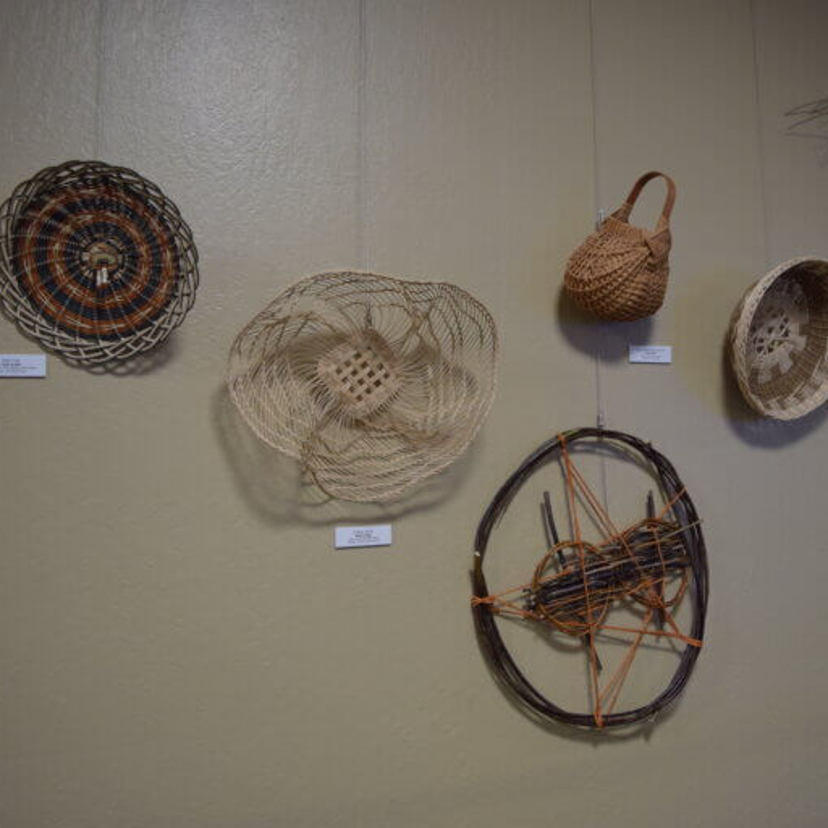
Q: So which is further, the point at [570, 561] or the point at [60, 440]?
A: The point at [570, 561], I'd say.
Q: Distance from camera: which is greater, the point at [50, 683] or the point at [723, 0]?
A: The point at [723, 0] is more distant.
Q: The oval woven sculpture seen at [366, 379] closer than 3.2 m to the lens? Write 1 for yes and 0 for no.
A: 1
